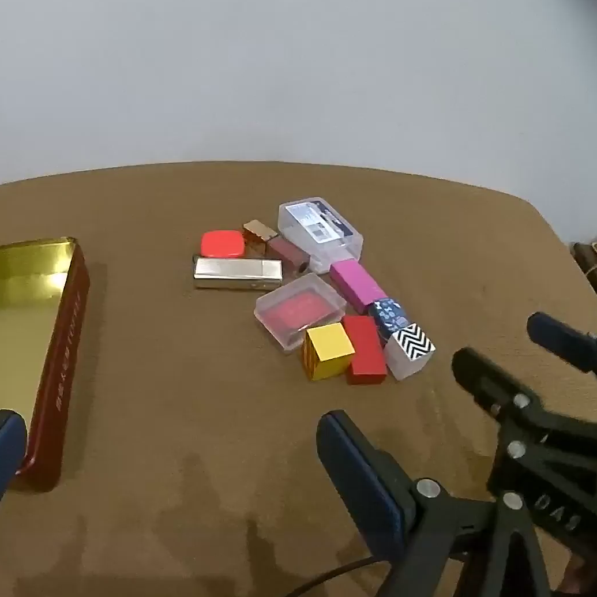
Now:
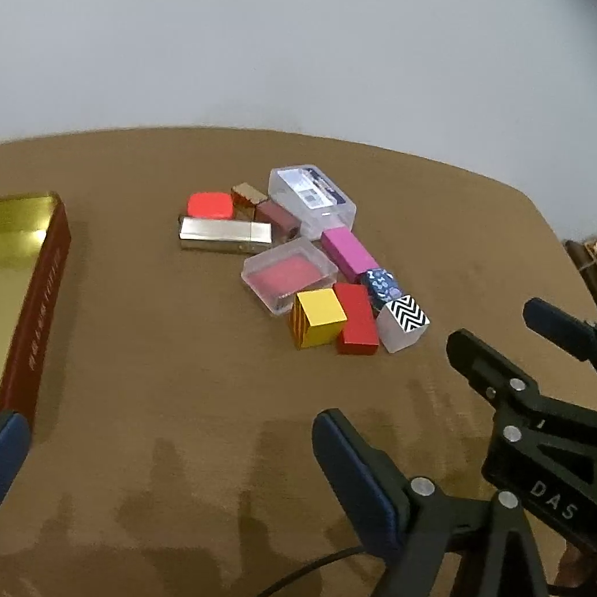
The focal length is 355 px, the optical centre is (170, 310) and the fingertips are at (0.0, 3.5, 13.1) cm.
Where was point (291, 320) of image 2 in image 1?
[302, 355]
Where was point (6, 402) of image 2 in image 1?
[36, 441]
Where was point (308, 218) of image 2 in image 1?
[317, 252]
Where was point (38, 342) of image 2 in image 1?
[64, 383]
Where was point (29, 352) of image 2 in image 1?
[56, 393]
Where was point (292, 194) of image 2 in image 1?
[301, 228]
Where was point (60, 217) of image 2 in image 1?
[79, 260]
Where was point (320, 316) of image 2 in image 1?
[330, 351]
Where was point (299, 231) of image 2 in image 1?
[308, 265]
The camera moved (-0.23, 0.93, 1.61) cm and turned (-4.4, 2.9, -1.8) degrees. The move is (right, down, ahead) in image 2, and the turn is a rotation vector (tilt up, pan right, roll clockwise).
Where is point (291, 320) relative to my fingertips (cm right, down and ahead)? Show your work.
Same point in image 1: (302, 355)
Lens distortion: too large to triangulate
Depth by eye ~ 26.0 cm
Right of the camera ~ 9.2 cm
Down from the camera ~ 0.8 cm
Offset = (right, down, depth) - fingertips = (9.2, 0.8, 26.0) - (0.0, 3.5, 13.1) = (9.2, -2.7, 12.9) cm
Between the fingers? no
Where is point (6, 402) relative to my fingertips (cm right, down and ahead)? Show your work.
Same point in image 1: (36, 441)
Lens distortion: too large to triangulate
Depth by eye ~ 18.3 cm
Right of the camera ~ -9.4 cm
Down from the camera ~ 5.3 cm
Offset = (right, down, depth) - fingertips = (-9.4, 5.3, 18.3) - (0.0, 3.5, 13.1) = (-9.4, 1.8, 5.2) cm
Between the fingers? no
